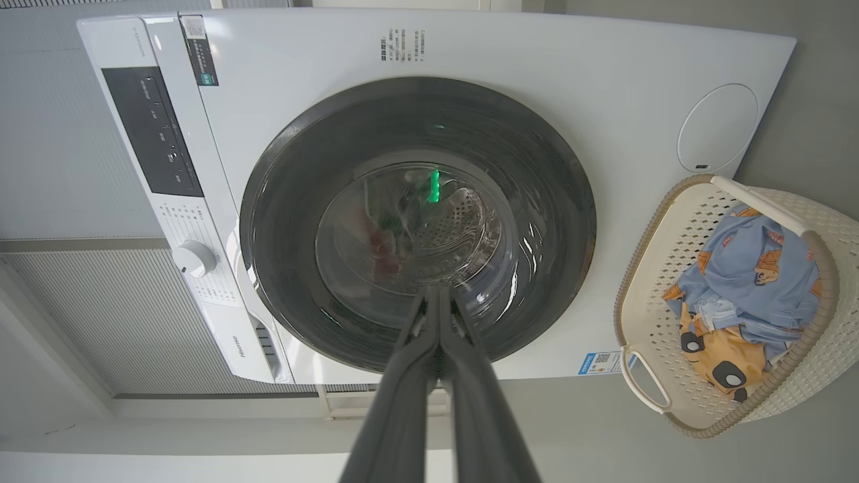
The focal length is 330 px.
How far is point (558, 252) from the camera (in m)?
0.441
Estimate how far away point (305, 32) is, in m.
0.317
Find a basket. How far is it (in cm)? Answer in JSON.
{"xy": [702, 411], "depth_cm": 39.5}
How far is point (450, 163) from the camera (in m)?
0.394
